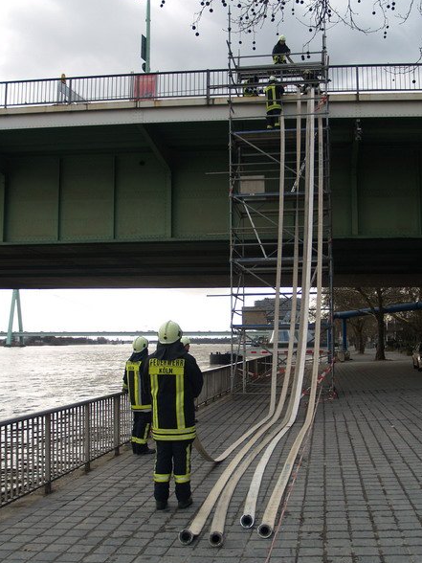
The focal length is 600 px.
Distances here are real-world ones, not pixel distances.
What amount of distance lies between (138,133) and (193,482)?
9.80 m

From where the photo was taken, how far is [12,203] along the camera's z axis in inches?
628

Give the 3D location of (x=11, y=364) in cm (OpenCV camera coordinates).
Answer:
(-1923, 802, 5789)

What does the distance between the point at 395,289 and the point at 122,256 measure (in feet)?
113

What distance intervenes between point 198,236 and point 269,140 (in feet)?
9.97

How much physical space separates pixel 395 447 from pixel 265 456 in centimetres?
216

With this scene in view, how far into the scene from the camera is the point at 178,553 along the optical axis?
4522 millimetres

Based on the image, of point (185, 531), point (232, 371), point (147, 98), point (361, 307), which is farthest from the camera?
point (361, 307)

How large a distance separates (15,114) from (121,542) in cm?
1189

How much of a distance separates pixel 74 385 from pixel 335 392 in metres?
18.6

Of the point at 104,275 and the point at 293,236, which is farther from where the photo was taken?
the point at 104,275

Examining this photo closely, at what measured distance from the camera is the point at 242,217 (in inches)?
618

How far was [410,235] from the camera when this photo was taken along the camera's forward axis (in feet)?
48.6

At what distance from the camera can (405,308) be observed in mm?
45778

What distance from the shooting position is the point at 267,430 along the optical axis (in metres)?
10.4

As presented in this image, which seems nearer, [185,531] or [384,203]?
[185,531]

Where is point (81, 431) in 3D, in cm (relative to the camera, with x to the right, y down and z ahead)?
(-168, 195, 773)

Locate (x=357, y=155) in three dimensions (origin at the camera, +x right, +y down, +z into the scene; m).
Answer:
(3.63, -3.11, 14.87)

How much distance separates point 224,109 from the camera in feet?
47.4

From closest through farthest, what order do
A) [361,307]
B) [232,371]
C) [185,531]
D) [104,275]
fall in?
1. [185,531]
2. [232,371]
3. [104,275]
4. [361,307]

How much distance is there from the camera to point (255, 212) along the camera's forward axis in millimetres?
14917

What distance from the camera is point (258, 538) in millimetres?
4802
